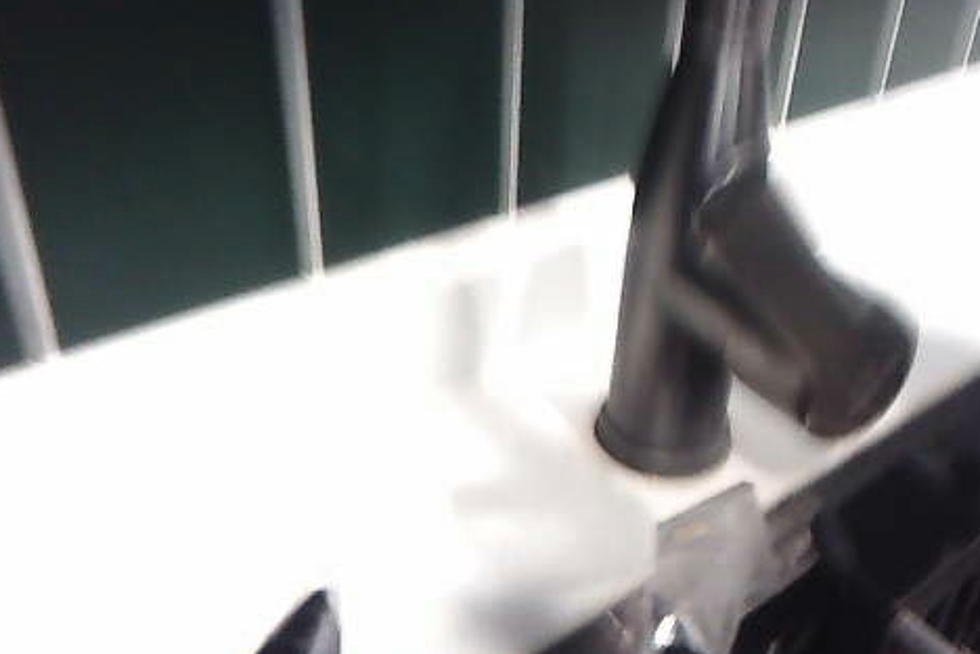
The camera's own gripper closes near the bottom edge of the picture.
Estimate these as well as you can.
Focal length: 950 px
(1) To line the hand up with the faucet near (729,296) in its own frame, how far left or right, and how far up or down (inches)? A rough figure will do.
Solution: Shift 2 in right and 2 in down.
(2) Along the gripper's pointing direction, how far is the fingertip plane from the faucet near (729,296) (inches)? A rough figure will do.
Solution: Estimated 6 in.
